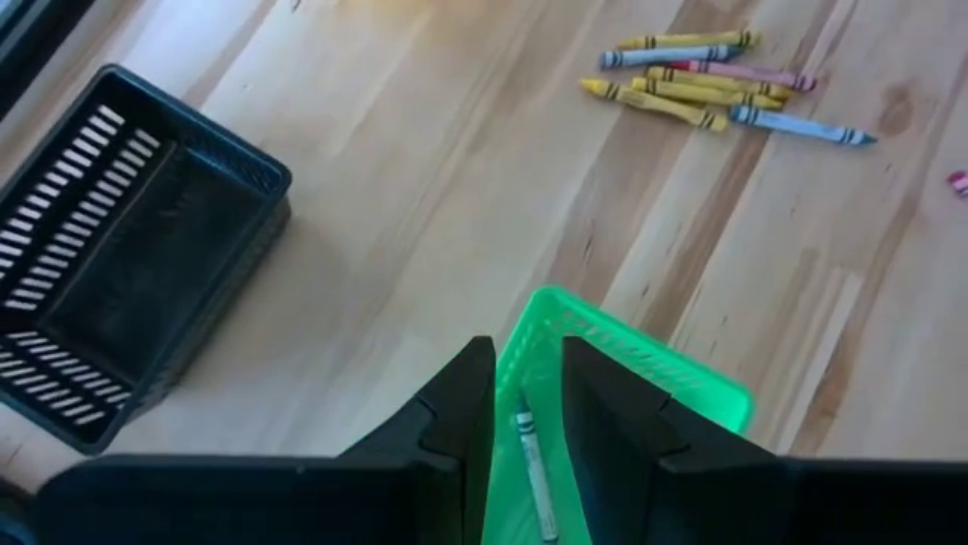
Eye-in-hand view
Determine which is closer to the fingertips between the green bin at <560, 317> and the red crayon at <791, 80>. The green bin.
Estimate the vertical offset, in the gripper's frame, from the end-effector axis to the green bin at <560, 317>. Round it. 0.05 m down.
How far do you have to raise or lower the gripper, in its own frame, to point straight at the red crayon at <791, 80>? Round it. 0.07 m up.
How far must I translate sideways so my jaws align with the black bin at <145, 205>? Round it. 0.21 m left.
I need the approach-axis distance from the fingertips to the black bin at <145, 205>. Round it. 0.18 m.
